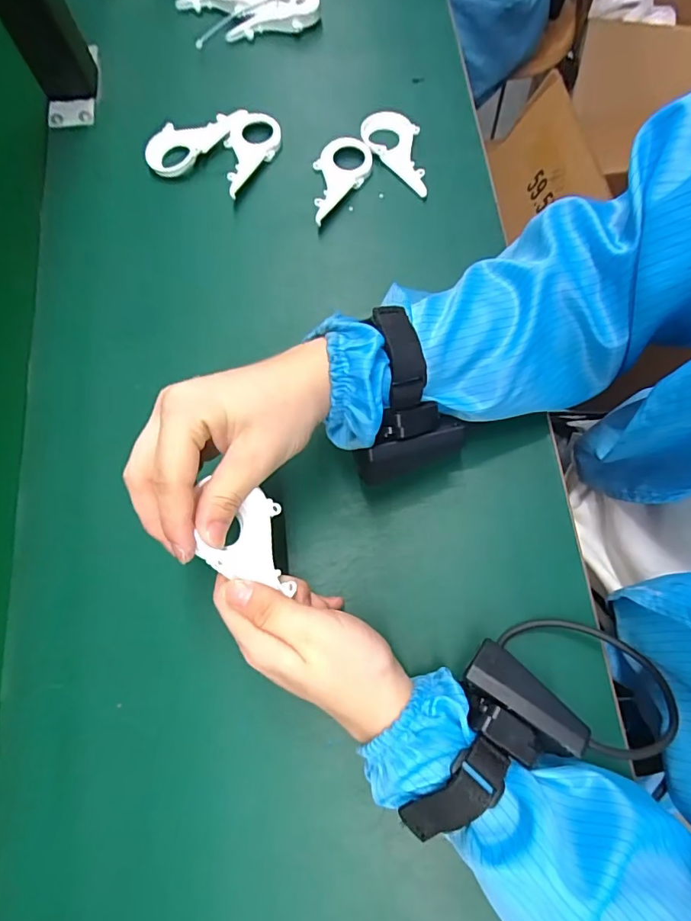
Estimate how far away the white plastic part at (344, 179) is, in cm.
41.6
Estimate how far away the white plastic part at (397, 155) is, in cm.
42.8
